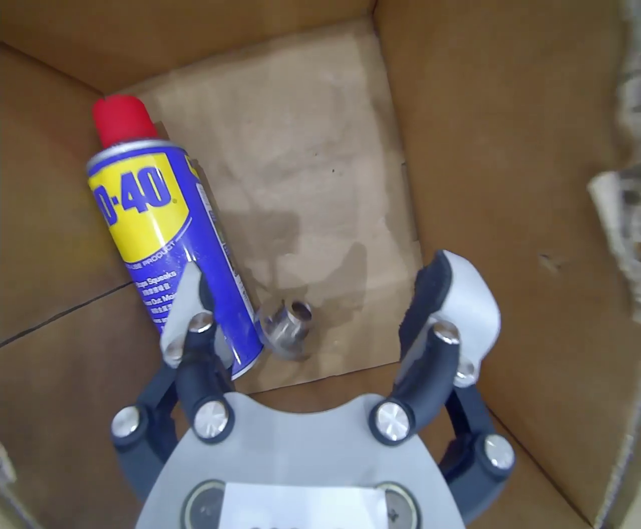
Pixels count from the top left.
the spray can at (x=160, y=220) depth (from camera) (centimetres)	13.5
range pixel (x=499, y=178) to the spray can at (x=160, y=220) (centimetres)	17.6
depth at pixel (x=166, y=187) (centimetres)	13.5
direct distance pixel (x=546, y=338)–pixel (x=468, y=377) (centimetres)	6.3
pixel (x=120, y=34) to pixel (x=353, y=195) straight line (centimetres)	18.4
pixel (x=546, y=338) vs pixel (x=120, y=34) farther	pixel (x=120, y=34)
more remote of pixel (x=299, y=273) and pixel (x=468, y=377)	pixel (x=299, y=273)
